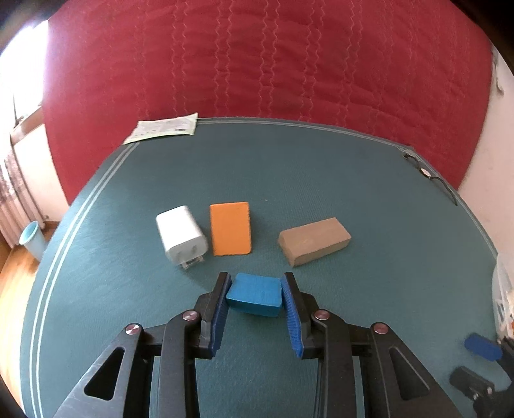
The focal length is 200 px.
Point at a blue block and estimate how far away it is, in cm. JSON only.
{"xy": [254, 294], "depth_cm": 10.2}
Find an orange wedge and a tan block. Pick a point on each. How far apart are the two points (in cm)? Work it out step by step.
Orange wedge: at (230, 228), depth ≈ 15.3 cm
Tan block: at (314, 240), depth ≈ 15.4 cm
Gap across the image ≈ 6.7 cm
Depth gap = 15.4 - 15.3 = 0.1 cm
Distance = √(gap across the image² + depth gap²) = √(6.7² + 0.1²) = 6.7 cm
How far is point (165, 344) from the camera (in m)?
0.06
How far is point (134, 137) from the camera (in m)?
0.30
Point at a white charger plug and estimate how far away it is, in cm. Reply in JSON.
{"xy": [181, 234], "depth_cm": 13.7}
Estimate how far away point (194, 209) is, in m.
0.19
